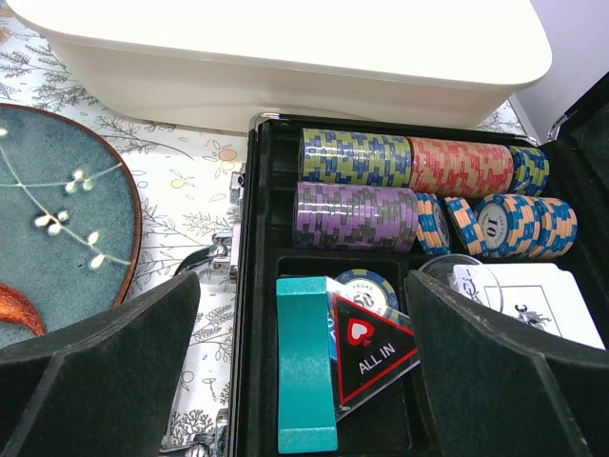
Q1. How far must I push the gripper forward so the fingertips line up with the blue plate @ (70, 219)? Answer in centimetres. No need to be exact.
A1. 6 cm

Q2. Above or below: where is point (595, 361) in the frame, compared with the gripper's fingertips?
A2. below

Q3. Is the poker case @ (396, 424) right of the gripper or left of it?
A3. right

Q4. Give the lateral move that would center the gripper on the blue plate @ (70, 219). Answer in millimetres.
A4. left 133 mm

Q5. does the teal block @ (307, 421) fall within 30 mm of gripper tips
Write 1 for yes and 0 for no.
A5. 0

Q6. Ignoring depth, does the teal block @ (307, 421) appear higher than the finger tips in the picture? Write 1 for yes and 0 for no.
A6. 0

